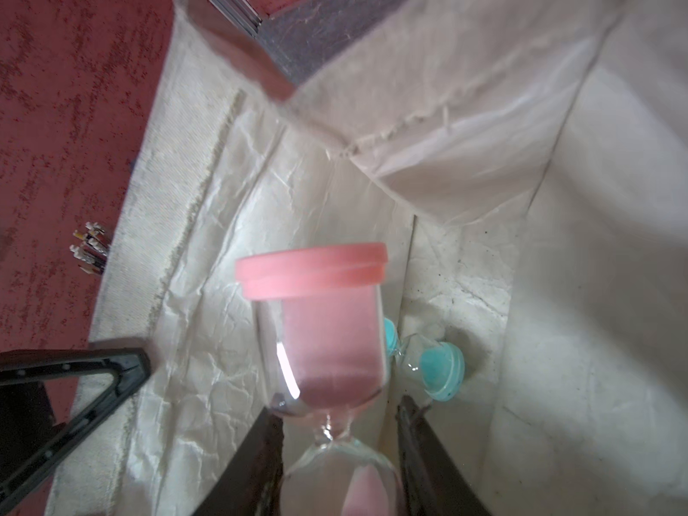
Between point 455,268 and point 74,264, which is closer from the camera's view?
point 455,268

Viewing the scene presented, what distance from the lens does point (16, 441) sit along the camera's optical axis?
0.432 feet

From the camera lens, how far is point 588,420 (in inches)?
6.61

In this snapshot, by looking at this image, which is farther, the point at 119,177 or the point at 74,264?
the point at 119,177

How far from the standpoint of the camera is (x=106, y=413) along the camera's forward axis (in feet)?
0.474

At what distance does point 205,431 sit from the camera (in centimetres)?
17.3

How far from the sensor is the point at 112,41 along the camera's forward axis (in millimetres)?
437

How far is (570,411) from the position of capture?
17.7cm

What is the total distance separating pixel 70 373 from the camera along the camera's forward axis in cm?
13.9

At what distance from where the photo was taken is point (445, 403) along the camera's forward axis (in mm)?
243

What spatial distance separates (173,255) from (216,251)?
2.0 cm

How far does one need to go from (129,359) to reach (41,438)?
4.9 centimetres

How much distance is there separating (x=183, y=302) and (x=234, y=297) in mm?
28

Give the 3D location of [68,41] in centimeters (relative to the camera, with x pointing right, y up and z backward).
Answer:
(-39.8, 29.1, -40.0)

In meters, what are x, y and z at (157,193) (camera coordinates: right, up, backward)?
(-0.084, 0.027, -0.126)

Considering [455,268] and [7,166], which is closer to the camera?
[455,268]

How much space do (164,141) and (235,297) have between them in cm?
9.1

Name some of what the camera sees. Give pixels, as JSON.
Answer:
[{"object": "pink hourglass", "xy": [315, 340]}]
